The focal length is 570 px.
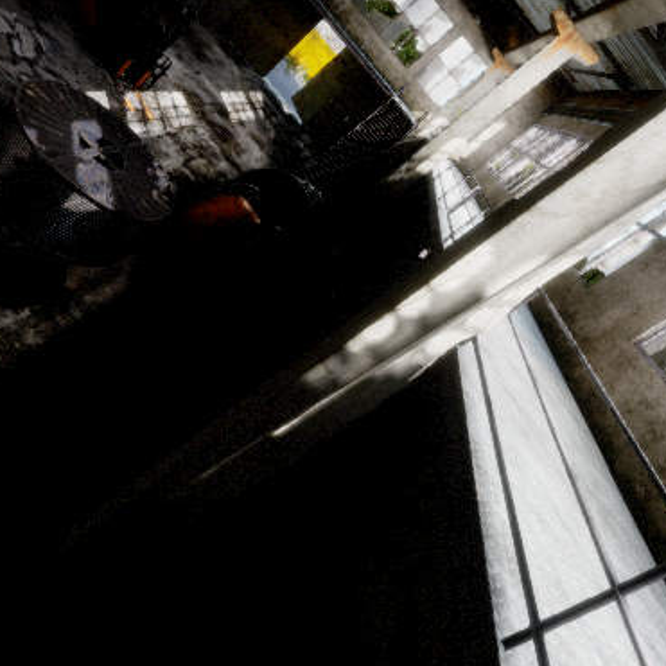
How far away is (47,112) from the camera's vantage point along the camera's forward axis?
19.3 feet

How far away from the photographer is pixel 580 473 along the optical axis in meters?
4.70

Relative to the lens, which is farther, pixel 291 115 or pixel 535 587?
pixel 291 115

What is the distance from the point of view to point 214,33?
22270 millimetres

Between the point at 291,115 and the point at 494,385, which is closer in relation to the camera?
the point at 494,385

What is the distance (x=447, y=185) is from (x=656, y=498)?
9.20 m

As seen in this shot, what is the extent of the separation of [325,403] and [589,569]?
5.63 feet

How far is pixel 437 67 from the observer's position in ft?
225

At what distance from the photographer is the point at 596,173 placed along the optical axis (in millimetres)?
3056

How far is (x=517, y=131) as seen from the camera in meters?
23.4

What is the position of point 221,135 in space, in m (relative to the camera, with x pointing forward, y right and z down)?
(15.52, -3.13, -5.63)

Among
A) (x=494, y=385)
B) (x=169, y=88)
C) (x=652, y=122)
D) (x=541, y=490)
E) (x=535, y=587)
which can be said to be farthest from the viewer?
(x=169, y=88)

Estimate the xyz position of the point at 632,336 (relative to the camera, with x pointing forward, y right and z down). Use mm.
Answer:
(7249, 3693, -12)

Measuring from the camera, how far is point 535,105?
75.0ft

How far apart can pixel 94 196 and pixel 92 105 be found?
6.12 feet

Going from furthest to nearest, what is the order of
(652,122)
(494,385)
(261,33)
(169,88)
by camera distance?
(261,33) > (169,88) > (494,385) > (652,122)

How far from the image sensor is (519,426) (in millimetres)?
4018

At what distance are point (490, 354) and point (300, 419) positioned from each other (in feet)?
5.72

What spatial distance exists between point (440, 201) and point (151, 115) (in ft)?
23.6

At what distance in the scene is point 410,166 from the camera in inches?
464

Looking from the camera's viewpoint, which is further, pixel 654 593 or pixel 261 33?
pixel 261 33

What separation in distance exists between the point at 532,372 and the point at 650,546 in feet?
9.33

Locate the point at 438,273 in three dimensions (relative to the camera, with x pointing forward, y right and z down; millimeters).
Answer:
(3443, 635, -376)
